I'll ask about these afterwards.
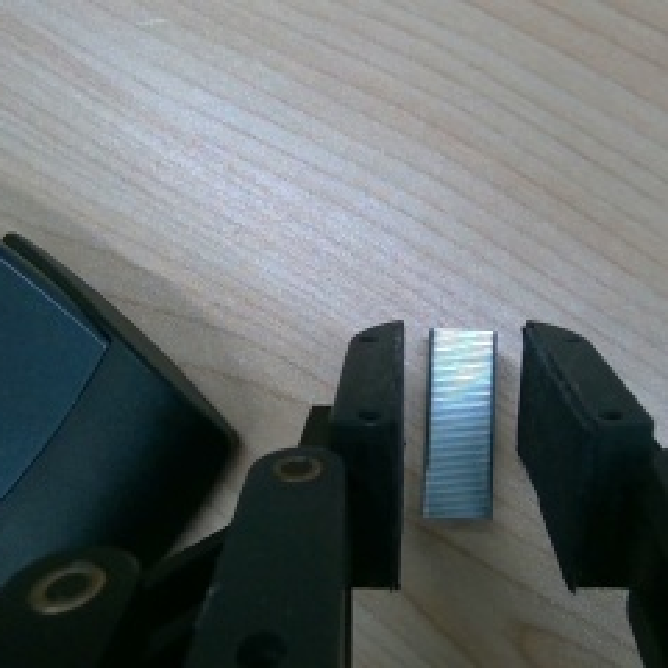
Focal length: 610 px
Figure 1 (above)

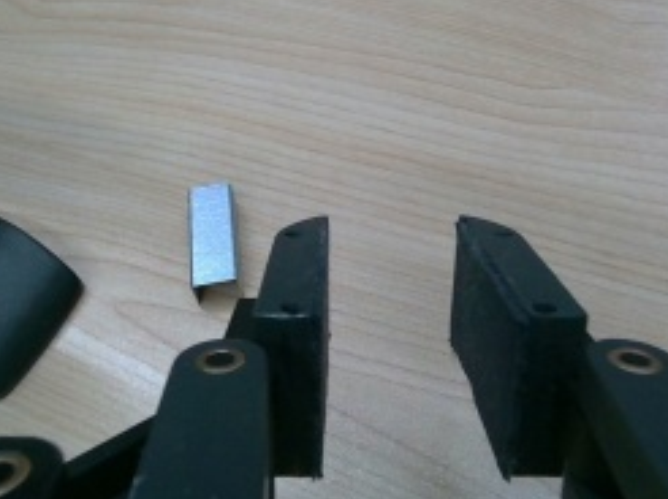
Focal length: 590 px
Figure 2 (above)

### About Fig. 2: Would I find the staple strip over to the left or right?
Left

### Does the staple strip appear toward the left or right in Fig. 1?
Right

